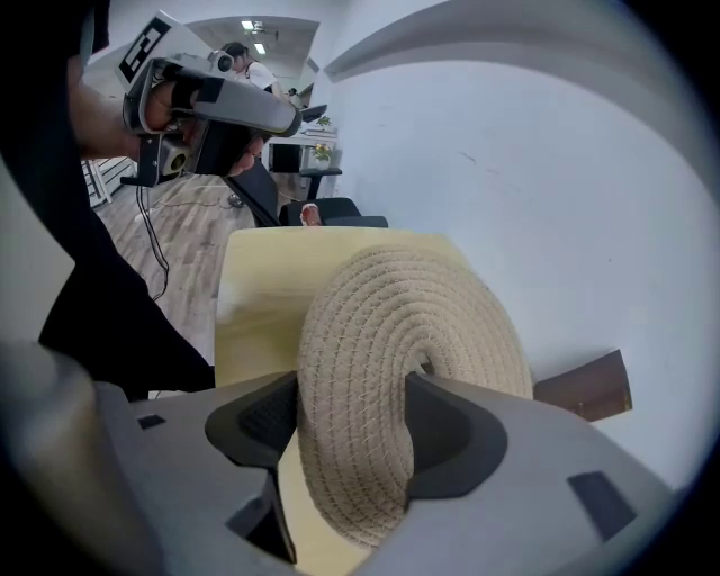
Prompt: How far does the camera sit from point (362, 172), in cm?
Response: Around 94.4 centimeters.

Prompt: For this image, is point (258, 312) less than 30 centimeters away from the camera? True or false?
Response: true

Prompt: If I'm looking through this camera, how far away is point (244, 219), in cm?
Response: Estimated at 129.5 centimeters.

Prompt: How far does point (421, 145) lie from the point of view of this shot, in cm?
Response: Its depth is about 52.8 centimeters.

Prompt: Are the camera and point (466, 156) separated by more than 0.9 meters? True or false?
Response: false

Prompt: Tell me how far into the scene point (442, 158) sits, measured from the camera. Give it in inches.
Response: 18.3 inches, roughly.

